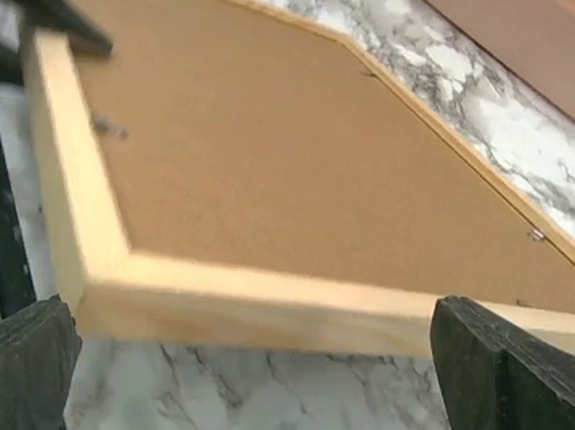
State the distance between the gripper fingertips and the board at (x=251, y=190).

135 mm

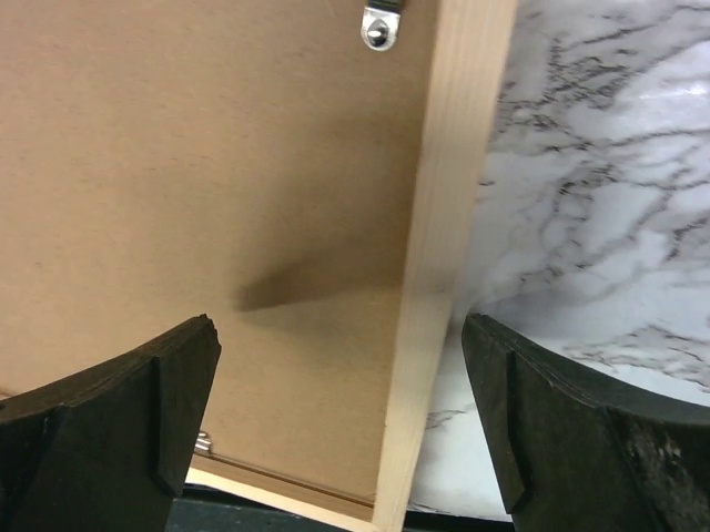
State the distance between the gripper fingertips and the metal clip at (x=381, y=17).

93 mm

